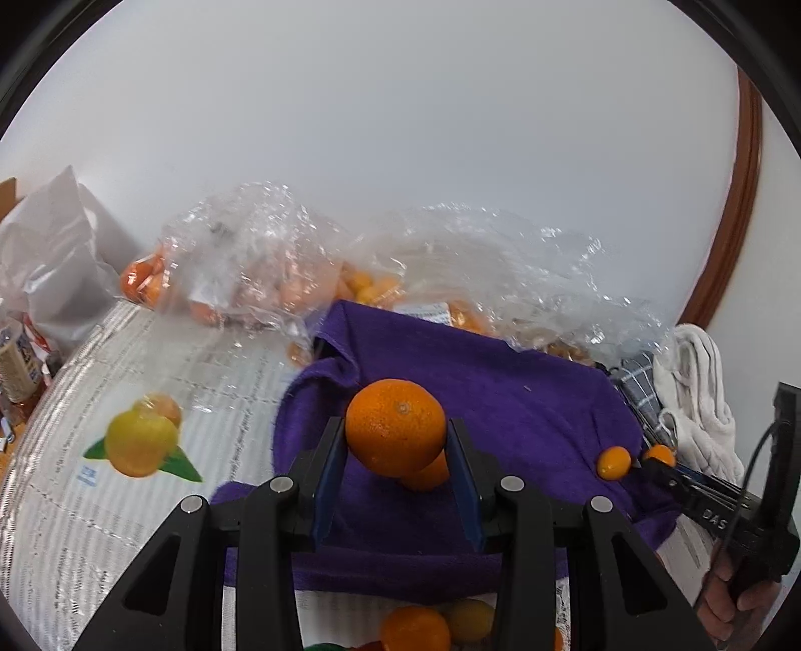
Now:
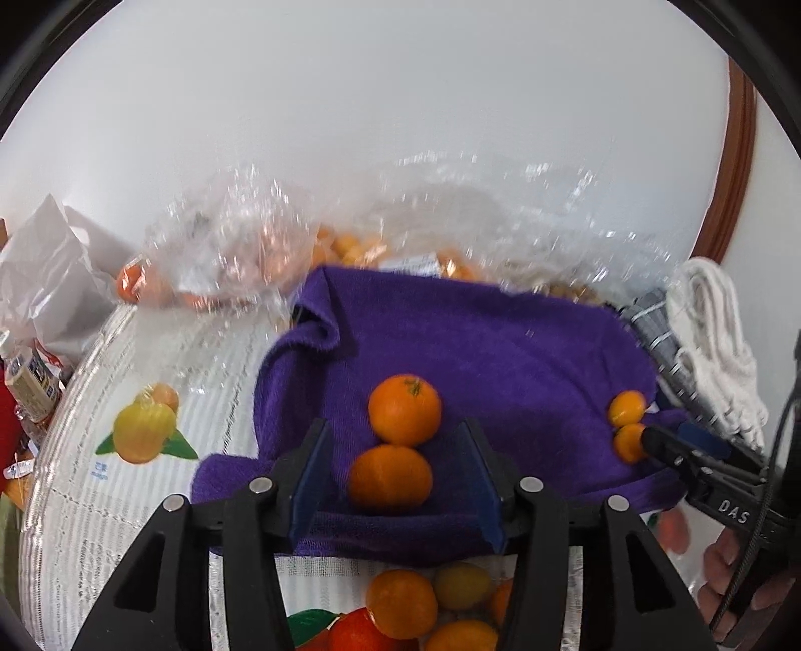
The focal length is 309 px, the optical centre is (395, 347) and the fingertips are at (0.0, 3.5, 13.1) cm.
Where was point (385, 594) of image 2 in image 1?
[403, 628]
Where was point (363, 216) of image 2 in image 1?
[381, 257]
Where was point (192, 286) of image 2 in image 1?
[207, 297]
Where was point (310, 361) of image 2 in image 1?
[327, 397]
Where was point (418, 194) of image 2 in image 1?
[436, 242]
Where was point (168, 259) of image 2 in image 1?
[185, 264]
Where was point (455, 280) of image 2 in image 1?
[465, 330]
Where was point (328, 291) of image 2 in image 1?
[346, 327]
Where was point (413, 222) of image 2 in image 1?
[428, 269]
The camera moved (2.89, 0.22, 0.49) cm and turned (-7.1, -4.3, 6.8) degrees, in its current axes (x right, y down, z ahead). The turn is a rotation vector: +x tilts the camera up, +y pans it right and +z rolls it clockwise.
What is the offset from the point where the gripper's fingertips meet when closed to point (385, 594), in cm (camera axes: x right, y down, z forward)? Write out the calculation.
Match in image 1: (403, 628)
Lens distortion: too large to triangulate
Depth ≈ 9.9 cm
Right of the camera ≈ -0.4 cm
Down from the camera ≈ 10.4 cm
Offset = (right, down, depth) − fingertips = (-0.4, 10.4, 9.9) − (0.0, 3.5, 13.1) = (-0.4, 6.9, -3.2) cm
Would closing now pinch that exact spot? no
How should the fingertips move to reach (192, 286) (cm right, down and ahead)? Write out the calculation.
Match in image 1: (207, 297)
Lens distortion: too large to triangulate
Depth ≈ 22.0 cm
Right of the camera ≈ -17.5 cm
Down from the camera ≈ -5.3 cm
Offset = (right, down, depth) − fingertips = (-17.5, -5.3, 22.0) − (0.0, 3.5, 13.1) = (-17.5, -8.8, 8.9) cm
Would closing now pinch that exact spot? no
